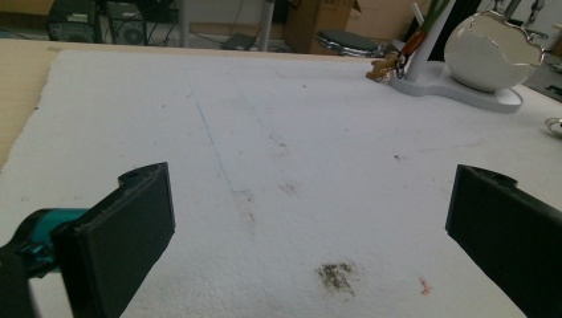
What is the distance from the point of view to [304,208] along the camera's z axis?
0.665 ft

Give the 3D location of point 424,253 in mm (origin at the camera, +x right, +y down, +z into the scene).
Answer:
(97, 64, 191)

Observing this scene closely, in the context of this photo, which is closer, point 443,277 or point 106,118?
point 443,277

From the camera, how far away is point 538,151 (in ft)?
1.16

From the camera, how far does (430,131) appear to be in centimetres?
33.8

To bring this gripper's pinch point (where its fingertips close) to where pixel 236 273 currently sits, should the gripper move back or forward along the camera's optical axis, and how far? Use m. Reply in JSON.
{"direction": "forward", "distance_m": 0.043}

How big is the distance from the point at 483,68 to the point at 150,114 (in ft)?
1.53

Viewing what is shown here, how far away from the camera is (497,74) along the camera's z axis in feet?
1.39

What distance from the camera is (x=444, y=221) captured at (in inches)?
8.66

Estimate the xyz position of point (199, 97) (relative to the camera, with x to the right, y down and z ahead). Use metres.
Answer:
(-0.083, -0.063, 0.297)

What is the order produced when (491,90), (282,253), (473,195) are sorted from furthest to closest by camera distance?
(491,90), (282,253), (473,195)

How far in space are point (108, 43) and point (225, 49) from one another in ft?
2.93

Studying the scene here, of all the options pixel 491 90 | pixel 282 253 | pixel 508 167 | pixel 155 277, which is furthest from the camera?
pixel 491 90

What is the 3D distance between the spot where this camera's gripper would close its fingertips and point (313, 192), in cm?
10.8

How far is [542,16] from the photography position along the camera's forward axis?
2.31 metres

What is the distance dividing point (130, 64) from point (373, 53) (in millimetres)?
1236

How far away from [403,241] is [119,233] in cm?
18.4

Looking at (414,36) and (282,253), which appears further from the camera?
(414,36)

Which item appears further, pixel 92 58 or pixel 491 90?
pixel 491 90

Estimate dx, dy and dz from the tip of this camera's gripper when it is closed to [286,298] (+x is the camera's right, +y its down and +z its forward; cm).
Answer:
(-0.7, 6.7, 3.8)

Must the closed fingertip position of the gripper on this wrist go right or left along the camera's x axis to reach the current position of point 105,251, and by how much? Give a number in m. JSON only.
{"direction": "left", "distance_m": 0.046}

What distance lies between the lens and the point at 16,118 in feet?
0.80

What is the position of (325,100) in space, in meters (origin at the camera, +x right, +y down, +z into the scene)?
(0.055, -0.070, 0.350)

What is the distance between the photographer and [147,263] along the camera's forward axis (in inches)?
2.88

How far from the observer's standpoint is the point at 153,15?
223.1cm

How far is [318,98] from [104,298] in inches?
12.67

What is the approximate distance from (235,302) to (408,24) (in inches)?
124.34
